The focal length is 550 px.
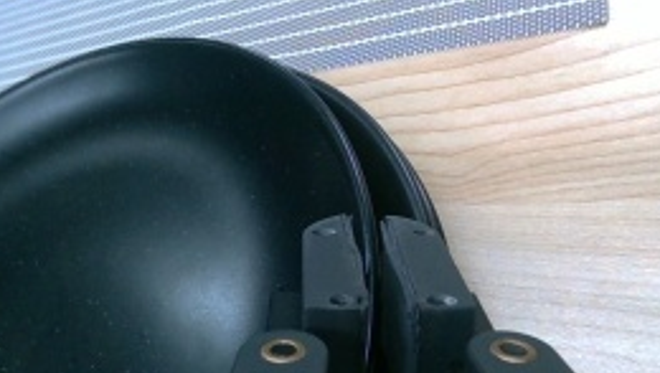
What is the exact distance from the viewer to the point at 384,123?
198 mm

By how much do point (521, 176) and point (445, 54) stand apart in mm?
63

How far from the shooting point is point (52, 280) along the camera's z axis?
0.186m

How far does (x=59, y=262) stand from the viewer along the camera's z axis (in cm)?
18.9

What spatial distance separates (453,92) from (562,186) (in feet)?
0.177

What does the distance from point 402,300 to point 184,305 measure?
0.328 ft

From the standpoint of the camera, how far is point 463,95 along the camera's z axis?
0.191 meters

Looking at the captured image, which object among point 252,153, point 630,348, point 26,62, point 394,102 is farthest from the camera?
point 26,62

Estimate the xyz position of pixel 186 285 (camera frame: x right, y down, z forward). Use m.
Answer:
(-0.043, 0.030, 0.165)

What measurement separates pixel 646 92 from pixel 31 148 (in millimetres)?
211

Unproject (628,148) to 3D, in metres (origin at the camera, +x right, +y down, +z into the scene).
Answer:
(0.083, -0.010, 0.155)

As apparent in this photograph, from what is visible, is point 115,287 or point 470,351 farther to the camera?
point 115,287

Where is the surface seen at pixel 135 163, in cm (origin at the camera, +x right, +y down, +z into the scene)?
(-6.9, -0.8, 19.6)

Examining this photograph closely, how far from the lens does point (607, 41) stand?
0.589ft

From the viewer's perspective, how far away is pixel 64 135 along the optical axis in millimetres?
209

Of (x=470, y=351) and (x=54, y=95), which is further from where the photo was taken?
(x=54, y=95)

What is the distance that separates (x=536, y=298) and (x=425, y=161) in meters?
0.059

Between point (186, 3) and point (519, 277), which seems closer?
point (519, 277)

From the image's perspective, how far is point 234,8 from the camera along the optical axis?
0.283 meters

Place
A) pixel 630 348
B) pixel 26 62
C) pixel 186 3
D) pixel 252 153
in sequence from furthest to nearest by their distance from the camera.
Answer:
pixel 26 62 > pixel 186 3 > pixel 252 153 > pixel 630 348

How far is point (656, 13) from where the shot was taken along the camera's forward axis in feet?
0.585

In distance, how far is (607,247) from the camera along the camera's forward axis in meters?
0.141
